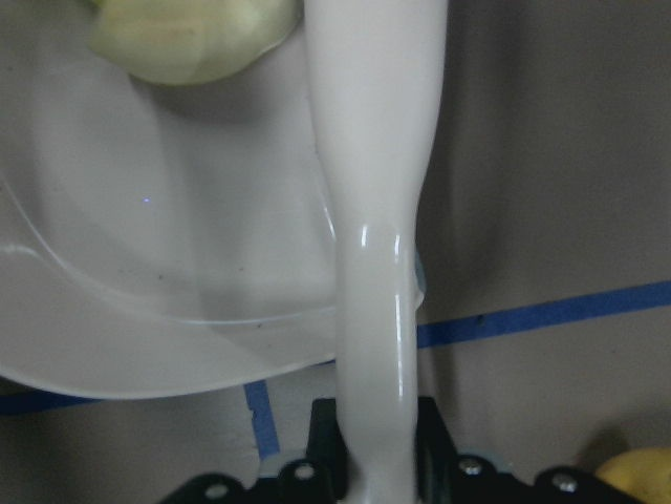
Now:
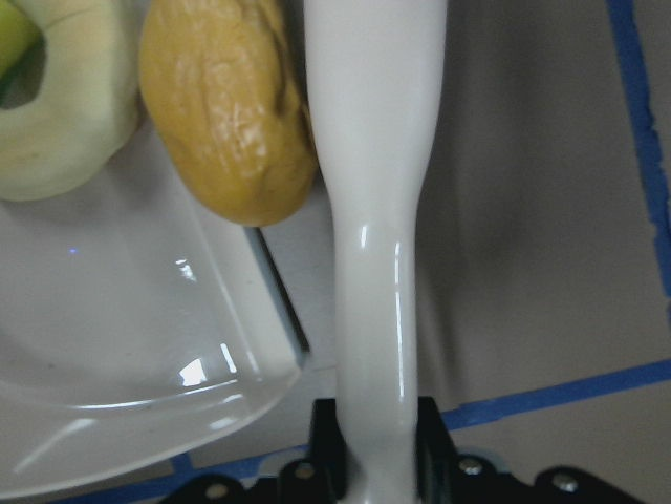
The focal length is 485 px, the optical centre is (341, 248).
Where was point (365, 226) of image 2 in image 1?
moved
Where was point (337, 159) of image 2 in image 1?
moved
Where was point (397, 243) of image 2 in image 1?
moved
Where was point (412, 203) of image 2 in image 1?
moved
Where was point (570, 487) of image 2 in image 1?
on the gripper
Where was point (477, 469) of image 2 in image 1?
on the gripper
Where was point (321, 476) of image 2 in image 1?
on the gripper
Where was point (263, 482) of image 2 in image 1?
on the gripper
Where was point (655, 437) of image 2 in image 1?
out of view
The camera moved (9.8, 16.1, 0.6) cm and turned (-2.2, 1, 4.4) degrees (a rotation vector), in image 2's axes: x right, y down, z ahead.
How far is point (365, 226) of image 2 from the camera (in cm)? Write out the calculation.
In image 1: it moved, so can't triangulate
Depth ≈ 13.7 cm
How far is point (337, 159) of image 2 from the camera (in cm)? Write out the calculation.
In image 1: it moved, so can't triangulate
Depth ≈ 14.0 cm
